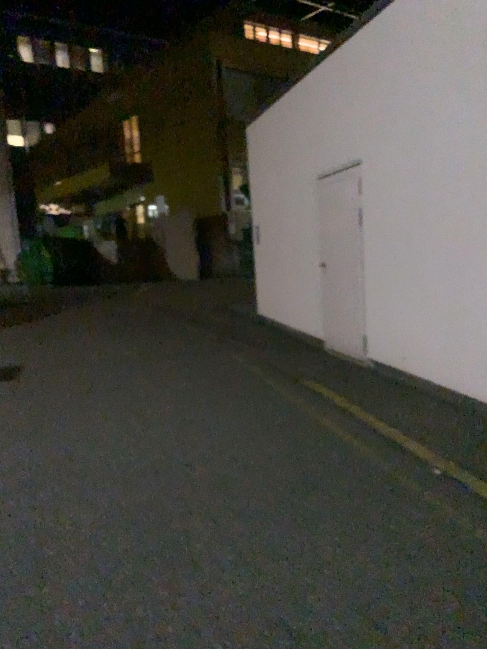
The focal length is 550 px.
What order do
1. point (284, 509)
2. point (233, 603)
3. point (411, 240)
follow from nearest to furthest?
point (233, 603) → point (284, 509) → point (411, 240)

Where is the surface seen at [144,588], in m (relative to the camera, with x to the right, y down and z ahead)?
(-0.41, 1.13, 2.27)

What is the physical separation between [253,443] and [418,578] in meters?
1.70

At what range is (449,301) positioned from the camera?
167 inches

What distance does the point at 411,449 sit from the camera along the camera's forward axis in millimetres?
3631

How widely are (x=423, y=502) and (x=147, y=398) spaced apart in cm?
276

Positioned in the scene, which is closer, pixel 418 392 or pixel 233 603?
pixel 233 603

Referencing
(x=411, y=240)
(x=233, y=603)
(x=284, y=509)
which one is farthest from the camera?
(x=411, y=240)

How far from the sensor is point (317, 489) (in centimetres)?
313

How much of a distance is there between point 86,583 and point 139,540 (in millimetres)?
360

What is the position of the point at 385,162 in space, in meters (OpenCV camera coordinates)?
(1.30, -1.41, 4.97)

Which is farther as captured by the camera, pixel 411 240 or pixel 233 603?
pixel 411 240

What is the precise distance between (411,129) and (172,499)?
349cm

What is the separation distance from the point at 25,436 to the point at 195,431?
50.6 inches

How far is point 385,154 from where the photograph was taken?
4969 millimetres

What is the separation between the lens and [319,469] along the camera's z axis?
340 centimetres

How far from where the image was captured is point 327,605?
2125 mm

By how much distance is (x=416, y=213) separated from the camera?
179 inches

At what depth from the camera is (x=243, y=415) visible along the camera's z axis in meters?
4.45

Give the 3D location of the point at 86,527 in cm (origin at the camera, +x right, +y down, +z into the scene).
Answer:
(-79, 106, 276)

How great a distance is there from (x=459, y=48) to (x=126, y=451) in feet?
12.0

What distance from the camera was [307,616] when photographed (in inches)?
81.6

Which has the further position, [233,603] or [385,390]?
[385,390]
